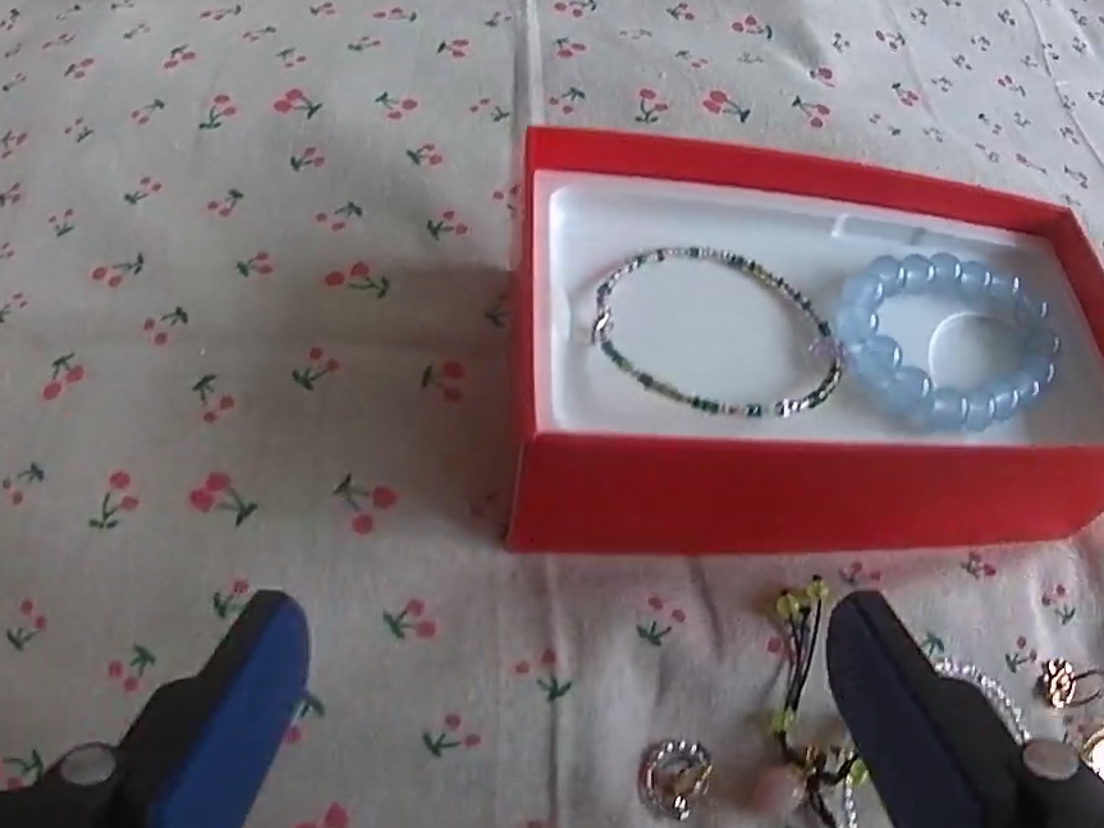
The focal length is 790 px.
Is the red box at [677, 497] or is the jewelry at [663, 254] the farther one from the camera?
the jewelry
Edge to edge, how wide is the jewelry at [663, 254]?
64 mm
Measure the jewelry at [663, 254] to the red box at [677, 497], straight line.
68 mm
